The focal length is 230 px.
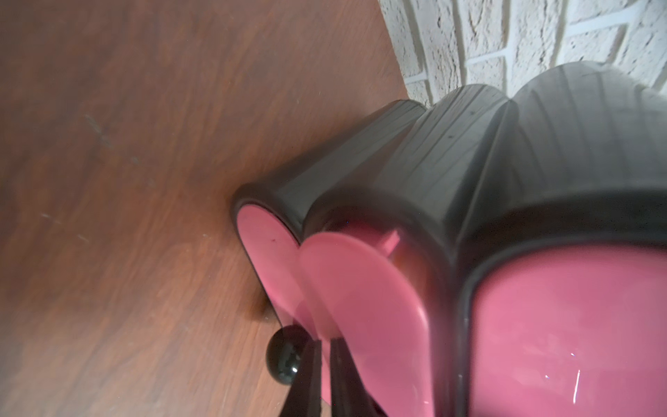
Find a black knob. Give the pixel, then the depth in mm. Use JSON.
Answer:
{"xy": [285, 355], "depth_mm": 123}

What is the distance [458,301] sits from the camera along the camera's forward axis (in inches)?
2.57

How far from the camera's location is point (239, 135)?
0.455 feet

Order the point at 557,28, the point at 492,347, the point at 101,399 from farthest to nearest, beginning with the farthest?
the point at 557,28 → the point at 101,399 → the point at 492,347

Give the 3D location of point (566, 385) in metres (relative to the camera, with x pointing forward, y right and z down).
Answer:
(0.061, 0.062, 0.042)

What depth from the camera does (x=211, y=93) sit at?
0.408 feet

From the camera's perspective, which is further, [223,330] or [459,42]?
[459,42]

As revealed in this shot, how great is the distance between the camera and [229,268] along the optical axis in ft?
0.460

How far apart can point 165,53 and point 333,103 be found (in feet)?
0.412

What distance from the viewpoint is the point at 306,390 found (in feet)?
0.215

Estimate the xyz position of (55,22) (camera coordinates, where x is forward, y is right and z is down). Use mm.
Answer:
(82, -96, -63)

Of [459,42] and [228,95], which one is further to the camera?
[459,42]

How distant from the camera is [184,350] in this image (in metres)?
0.125

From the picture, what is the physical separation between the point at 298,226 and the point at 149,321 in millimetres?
86

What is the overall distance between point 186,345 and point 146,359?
0.70 inches

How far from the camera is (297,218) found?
0.326 ft

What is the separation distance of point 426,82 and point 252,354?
0.385 m

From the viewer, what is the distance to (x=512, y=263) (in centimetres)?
5.5
